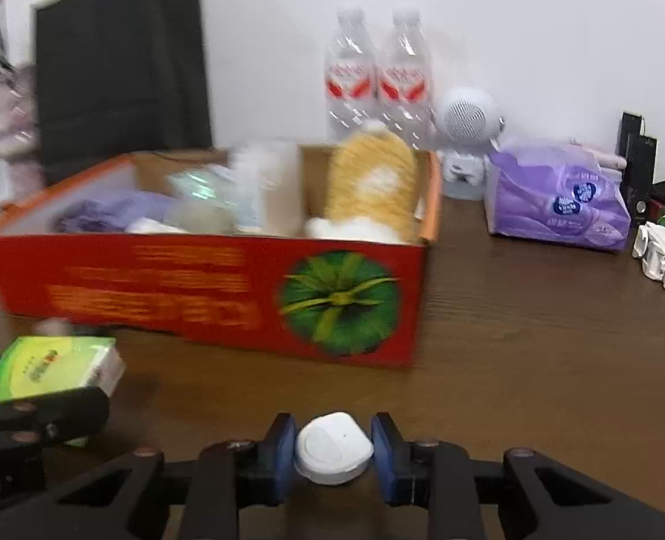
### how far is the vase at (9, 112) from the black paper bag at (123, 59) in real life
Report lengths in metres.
0.249m.

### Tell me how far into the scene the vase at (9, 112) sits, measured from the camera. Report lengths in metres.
0.507m.

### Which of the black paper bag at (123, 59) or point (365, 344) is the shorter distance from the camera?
Point (365, 344).

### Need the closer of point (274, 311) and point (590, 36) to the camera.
Point (274, 311).

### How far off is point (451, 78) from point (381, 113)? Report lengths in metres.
0.109m.

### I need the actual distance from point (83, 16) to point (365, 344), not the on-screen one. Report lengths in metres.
0.566m.

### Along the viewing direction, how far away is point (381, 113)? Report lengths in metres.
0.488m.

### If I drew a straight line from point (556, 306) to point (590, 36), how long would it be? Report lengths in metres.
0.399m.

